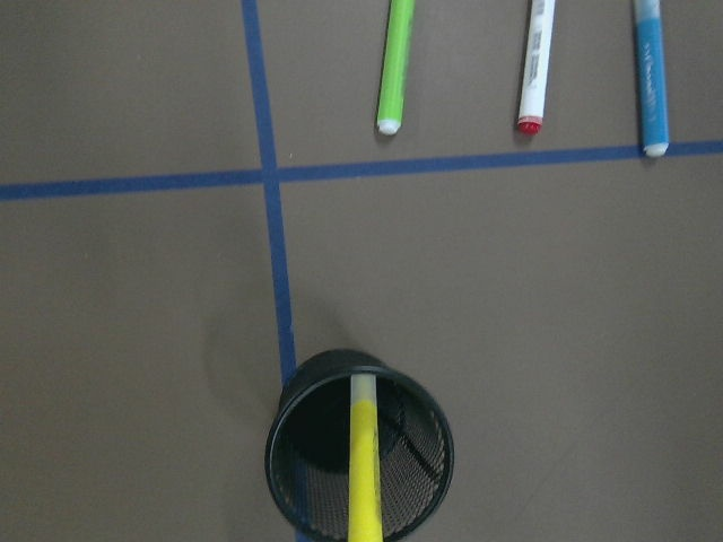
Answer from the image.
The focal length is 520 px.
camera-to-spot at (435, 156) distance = 0.35 metres
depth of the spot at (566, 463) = 0.36 metres
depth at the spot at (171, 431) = 0.33 metres
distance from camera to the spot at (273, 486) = 0.24 metres
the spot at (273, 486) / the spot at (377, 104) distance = 0.24 metres
